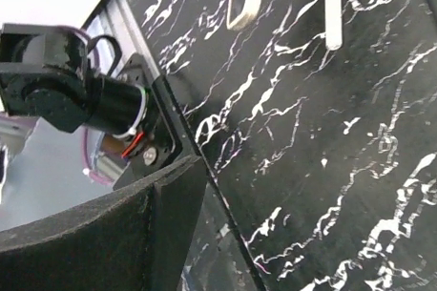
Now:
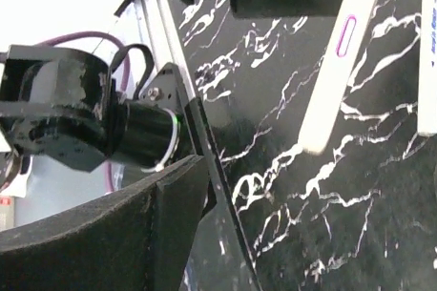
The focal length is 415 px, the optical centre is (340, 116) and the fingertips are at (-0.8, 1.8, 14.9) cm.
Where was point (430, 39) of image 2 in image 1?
out of view
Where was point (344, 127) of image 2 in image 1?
[278, 61]
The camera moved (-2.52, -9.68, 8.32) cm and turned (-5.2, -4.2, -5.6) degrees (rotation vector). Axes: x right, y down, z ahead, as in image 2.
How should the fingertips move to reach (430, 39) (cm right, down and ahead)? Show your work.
In image 1: out of view, so can't triangulate
Depth ≈ 26.0 cm
Right of the camera = (x - centre x) · depth / focal length = (430 - 340) · 26.0 / 415 = 5.6 cm
Down from the camera = (y - centre y) · depth / focal length = (39 - 116) · 26.0 / 415 = -4.8 cm
From the fingertips = (right, down, depth) - fingertips = (5.6, -4.8, 26.0) - (-0.8, 1.8, 14.9) = (6.4, -6.6, 11.1) cm
If I closed now, would that point be between the fingertips? no
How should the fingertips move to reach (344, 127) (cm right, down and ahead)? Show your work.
In image 1: (278, 61)
Lens distortion: small
Without the rotation = (278, 61) rotated by (5.2, 4.2, 5.6) degrees = (316, 18)
Parallax in y = 18 - 127 = -109 px
Pixels from centre = 18 - 116 = -98 px
Depth = (focal length · move down - pixels from centre · move ahead) / parallax = (415 · (-9.68) - (-98) · 8.32) / (-109) = (-4017.2 - (-815.36)) / (-109) = -3201.84 / (-109) = 29.4 cm
Right of the camera = (x - centre x) · depth / focal length = (344 - 340) · 29.4 / 415 = 0.3 cm
Down from the camera = (y - centre y) · depth / focal length = (127 - 116) · 29.4 / 415 = 0.8 cm
From the fingertips = (right, down, depth) - fingertips = (0.3, 0.8, 29.4) - (-0.8, 1.8, 14.9) = (1.1, -1.0, 14.5) cm
If I closed now, would that point be between the fingertips? no
